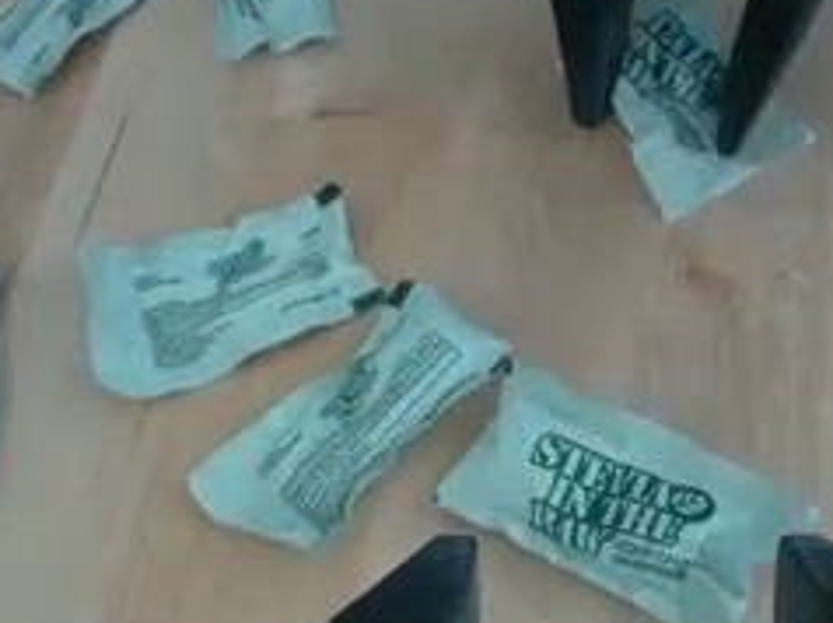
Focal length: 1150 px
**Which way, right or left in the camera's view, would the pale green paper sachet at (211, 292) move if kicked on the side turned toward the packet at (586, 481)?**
Left

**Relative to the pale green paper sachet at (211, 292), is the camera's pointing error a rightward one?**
Yes

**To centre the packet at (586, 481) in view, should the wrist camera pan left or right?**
Right

